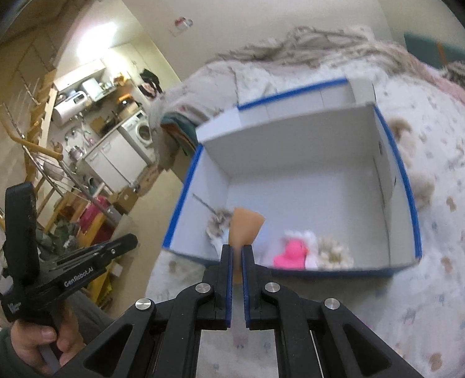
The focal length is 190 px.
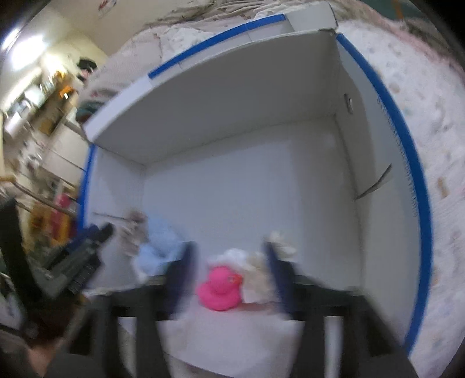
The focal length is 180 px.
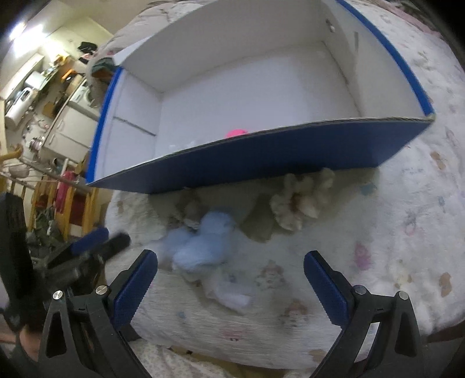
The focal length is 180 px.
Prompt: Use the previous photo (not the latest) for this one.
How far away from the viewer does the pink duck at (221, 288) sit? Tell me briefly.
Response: 6.6 in.

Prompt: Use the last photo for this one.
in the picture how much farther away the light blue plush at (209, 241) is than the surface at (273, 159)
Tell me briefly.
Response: Around 1.0 in, I think.

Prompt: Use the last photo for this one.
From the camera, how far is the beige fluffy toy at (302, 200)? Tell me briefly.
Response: Around 5.8 in.

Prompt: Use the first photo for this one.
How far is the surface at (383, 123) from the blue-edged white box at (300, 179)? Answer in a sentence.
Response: I'd say 7.8 in.

